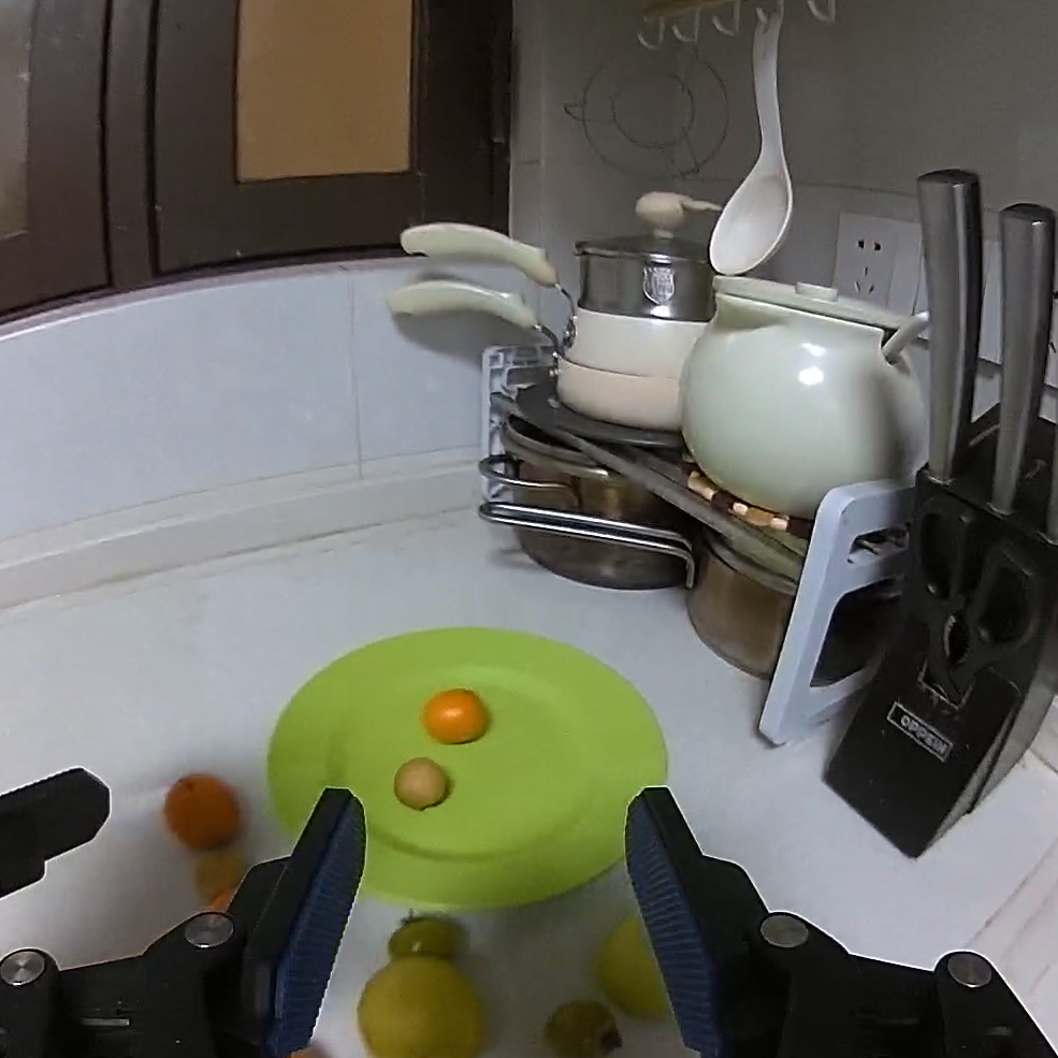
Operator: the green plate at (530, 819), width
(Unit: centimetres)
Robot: About 21.5 centimetres
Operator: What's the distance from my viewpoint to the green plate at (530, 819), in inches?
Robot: About 13.1 inches
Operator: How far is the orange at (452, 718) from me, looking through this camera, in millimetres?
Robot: About 372 millimetres
